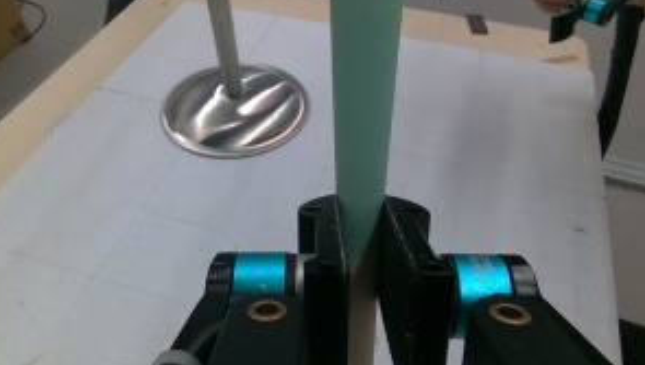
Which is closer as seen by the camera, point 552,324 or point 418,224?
point 552,324

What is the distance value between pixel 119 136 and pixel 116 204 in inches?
3.38

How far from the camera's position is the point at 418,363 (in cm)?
8.1

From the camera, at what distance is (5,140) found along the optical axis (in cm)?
46.5

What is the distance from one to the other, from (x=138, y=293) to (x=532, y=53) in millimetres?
504

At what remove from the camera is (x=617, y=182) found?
1.258m

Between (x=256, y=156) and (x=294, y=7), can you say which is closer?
(x=256, y=156)

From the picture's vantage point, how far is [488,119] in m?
0.478

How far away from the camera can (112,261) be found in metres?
0.359

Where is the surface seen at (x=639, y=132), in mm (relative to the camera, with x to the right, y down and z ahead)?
(913, -144, 1389)

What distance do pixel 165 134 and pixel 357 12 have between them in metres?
0.409

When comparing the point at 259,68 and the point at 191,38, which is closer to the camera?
the point at 259,68

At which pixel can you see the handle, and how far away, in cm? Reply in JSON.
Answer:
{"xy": [364, 84], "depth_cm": 8.6}

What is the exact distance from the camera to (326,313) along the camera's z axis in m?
0.078

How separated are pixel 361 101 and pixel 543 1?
15.20 inches

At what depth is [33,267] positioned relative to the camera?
35.3 centimetres

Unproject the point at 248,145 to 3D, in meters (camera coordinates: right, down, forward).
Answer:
(-0.069, -0.034, 0.443)

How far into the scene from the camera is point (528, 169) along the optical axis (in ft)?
1.417
